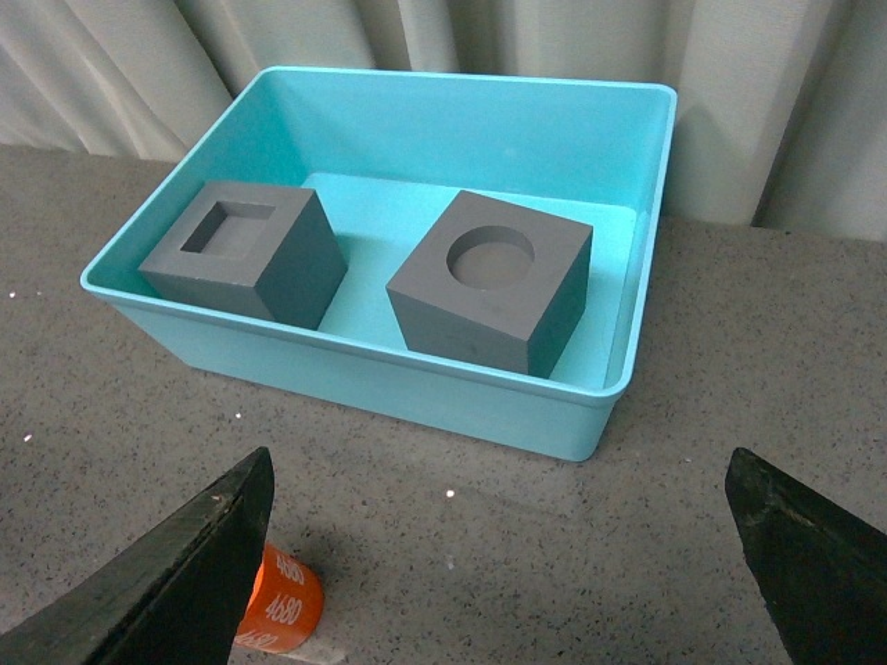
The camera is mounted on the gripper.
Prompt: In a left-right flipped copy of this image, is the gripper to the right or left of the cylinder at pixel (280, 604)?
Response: left

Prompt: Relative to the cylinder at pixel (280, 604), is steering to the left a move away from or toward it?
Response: toward

